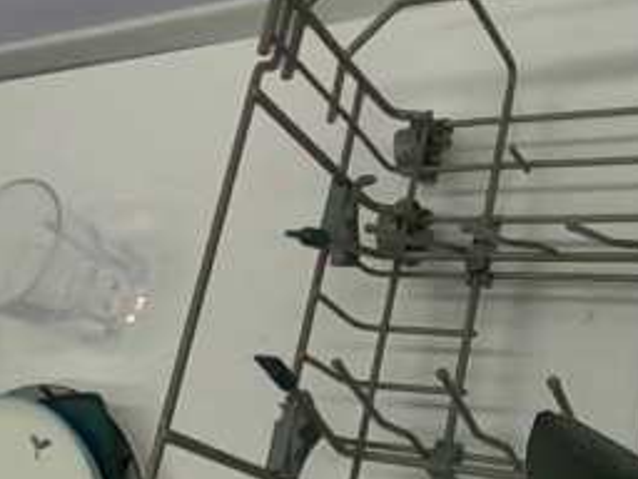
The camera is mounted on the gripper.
Operator: Give the depth of the surface at (502,170) relative to the camera. Answer in meters.
Robot: 0.51
Operator: If I drew a straight line from the surface at (43,367) to the surface at (210,190), how long would it be? Answer in meters.
Robot: 0.16
Operator: hey which is further back, the surface at (43,367) or the surface at (382,258)
Robot: surface at (43,367)
Operator: What depth would a depth sensor at the camera report for the surface at (285,225)? Answer in meters.
Robot: 0.57
